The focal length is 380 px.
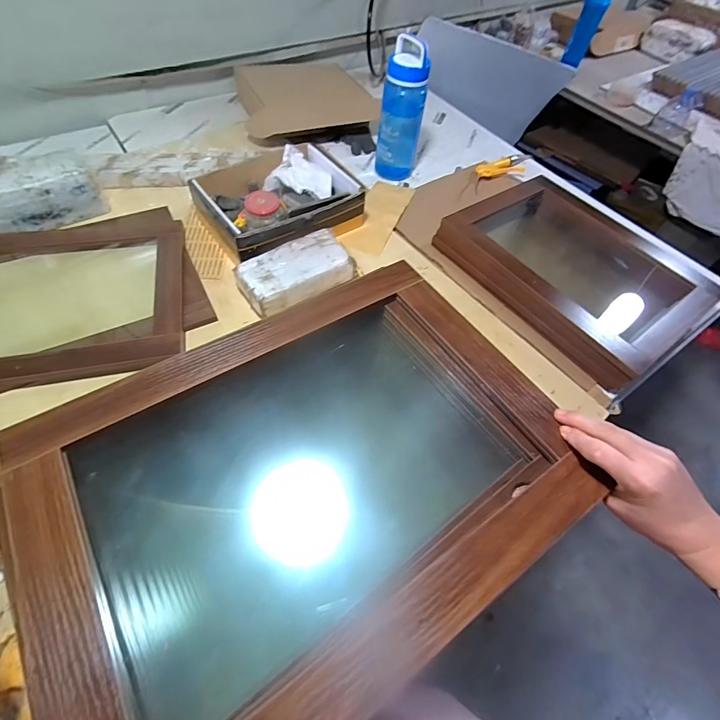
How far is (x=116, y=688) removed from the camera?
0.825ft

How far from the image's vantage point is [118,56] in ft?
3.215

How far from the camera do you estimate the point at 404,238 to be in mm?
866

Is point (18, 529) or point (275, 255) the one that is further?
point (275, 255)

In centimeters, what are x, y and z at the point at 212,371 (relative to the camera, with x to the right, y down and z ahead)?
(-15.3, 1.1, 39.0)

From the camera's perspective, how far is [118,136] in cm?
102.4

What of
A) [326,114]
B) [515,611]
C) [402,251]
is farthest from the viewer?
[515,611]

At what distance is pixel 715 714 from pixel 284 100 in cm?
220.1

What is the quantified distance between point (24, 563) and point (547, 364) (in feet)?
2.433

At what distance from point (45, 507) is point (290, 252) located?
1.778 ft

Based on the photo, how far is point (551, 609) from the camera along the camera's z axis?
127.3cm

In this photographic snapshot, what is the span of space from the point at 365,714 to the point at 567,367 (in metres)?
0.639

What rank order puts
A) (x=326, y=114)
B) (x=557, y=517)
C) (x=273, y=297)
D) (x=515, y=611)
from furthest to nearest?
1. (x=515, y=611)
2. (x=326, y=114)
3. (x=273, y=297)
4. (x=557, y=517)

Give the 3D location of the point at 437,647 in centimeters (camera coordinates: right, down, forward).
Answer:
(5.6, 20.8, 27.3)

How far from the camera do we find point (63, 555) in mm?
290

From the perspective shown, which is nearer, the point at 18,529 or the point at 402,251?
the point at 18,529

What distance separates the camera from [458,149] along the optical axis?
116.9 cm

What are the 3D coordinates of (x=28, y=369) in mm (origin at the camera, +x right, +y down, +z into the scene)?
(-504, 14, 573)

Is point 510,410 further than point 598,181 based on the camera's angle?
No

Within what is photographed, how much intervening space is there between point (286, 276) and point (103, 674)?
1.877ft

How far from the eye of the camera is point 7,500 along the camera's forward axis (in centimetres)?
30.8

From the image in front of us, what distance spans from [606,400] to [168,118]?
4.401 ft

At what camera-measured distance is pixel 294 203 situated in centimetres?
82.7
